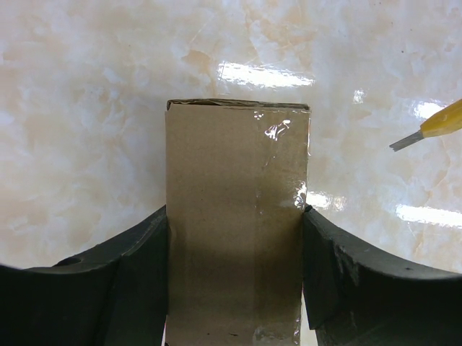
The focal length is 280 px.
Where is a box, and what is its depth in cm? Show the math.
Pixel: (238, 153)
Edge pixels: (169, 222), (300, 222)
Size in pixels = 300 - 169 = 131 px
Real size ≈ 5.6 cm
Depth = focal length · real size / size in pixels = 280 · 5.6 / 131 = 12.0 cm
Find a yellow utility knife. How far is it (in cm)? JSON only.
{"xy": [445, 122], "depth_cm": 12.0}
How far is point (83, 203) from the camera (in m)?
0.211
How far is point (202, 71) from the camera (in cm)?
21.4
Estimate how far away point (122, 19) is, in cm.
20.5
